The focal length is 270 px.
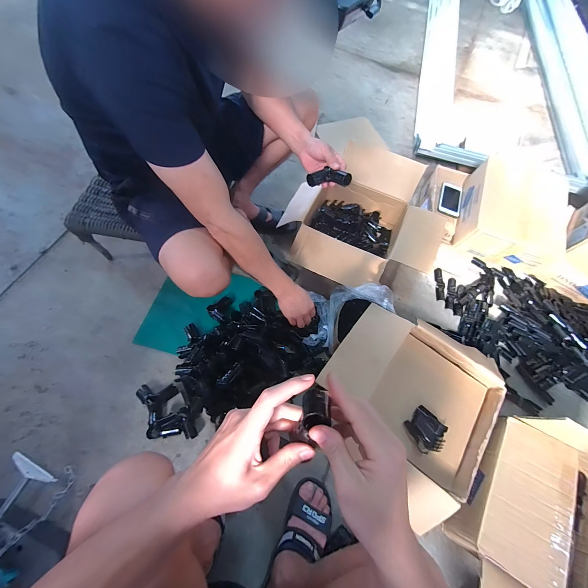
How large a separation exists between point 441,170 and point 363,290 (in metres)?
0.64

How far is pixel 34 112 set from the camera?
110.8cm

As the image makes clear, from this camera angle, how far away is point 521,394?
0.83 metres

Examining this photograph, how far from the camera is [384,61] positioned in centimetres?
167.7

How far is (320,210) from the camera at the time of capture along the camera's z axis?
1.02 m

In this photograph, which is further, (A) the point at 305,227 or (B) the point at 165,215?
(A) the point at 305,227

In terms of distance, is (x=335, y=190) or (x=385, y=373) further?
(x=335, y=190)

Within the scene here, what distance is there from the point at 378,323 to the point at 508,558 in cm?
52.9

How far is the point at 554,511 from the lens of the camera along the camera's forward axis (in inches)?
21.98

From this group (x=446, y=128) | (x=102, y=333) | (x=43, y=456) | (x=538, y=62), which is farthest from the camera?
(x=538, y=62)

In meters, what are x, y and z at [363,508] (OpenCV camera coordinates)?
(0.061, 0.189, 0.237)

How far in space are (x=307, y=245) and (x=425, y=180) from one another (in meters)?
0.69

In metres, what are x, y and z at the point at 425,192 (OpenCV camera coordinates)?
(0.542, -0.418, 1.106)

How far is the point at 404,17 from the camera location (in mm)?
1830

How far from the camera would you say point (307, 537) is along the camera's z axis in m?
0.61

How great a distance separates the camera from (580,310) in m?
0.91

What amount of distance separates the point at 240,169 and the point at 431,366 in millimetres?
860

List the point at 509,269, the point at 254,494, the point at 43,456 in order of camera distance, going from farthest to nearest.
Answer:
the point at 509,269, the point at 43,456, the point at 254,494

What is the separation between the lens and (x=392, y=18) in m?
1.84

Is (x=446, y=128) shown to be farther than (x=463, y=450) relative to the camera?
Yes

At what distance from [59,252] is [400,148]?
4.833 ft

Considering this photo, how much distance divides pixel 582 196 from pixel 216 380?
1485 mm

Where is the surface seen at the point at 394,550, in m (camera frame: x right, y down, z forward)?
(0.087, 0.222, 0.233)
